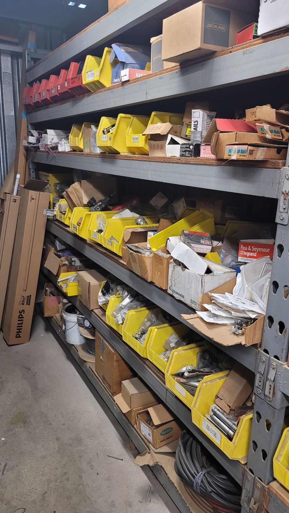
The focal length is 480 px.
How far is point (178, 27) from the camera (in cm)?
179.0
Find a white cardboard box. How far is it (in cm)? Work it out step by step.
Pixel: (195, 282)
Edges: (168, 287), (235, 275)
Size in the image = √((235 - 168)² + (287 - 275)²) = 68 px
Real size ≈ 28.1 cm
Distance = focal length × real size / size in the image = 480 × 28.1 / 68 = 198.4 cm
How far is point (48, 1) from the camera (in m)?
4.449
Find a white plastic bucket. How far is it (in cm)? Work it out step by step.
Pixel: (72, 327)
Edges: (66, 304), (76, 345)
Size in the image = √((76 - 66)² + (345 - 304)²) = 42 px
Real size ≈ 32.4 cm
Distance = focal length × real size / size in the image = 480 × 32.4 / 42 = 370.3 cm
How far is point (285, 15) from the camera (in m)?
1.448
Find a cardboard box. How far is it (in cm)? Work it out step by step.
Pixel: (225, 332)
Edges: (182, 317), (262, 337)
Size in the image = √((262 - 182)² + (337 - 317)²) = 82 px
Real size ≈ 29.5 cm
Distance = focal length × real size / size in the image = 480 × 29.5 / 82 = 172.7 cm
